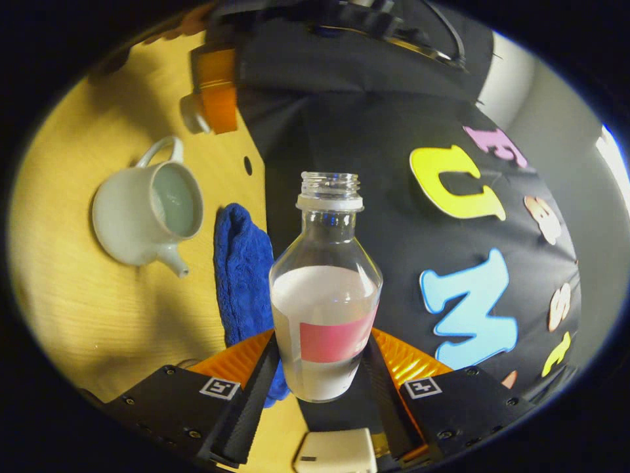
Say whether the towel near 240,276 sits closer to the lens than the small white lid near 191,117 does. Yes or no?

No

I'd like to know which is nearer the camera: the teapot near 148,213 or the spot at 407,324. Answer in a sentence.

The teapot near 148,213 is closer.

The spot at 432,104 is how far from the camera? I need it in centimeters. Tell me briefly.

Looks like 67.5 centimeters.

